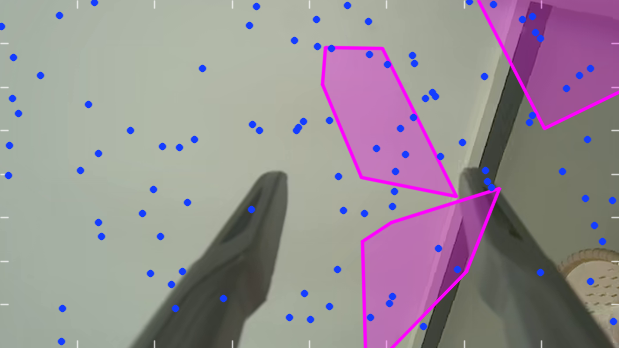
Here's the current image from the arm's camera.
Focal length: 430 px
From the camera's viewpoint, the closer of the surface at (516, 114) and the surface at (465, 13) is the surface at (465, 13).
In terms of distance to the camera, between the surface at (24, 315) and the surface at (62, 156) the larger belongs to the surface at (24, 315).
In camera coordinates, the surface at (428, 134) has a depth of 65 cm.
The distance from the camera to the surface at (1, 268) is 66 cm.
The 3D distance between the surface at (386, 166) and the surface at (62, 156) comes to 43 cm.
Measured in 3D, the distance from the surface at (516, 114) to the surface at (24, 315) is 81 cm.
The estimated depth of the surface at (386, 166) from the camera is 67 cm.
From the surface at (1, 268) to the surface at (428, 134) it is 62 cm.
